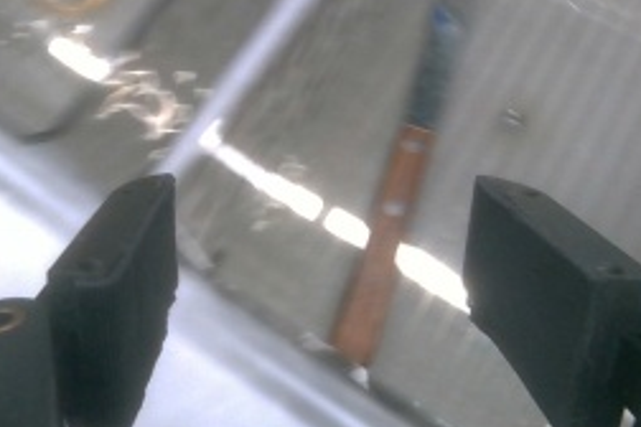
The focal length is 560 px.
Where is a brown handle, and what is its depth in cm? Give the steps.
Pixel: (372, 288)
Endpoints: (348, 358), (424, 131)
Size in pixels = sqrt((424 - 348)**2 + (358 - 131)**2) = 239 px
Physical size ~ 10.0 cm
Distance from the camera = focal length * physical size / size in pixels = 560 * 10.0 / 239 = 23.4 cm
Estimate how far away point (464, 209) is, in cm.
22.7
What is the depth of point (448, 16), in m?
0.257
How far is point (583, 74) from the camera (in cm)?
24.4
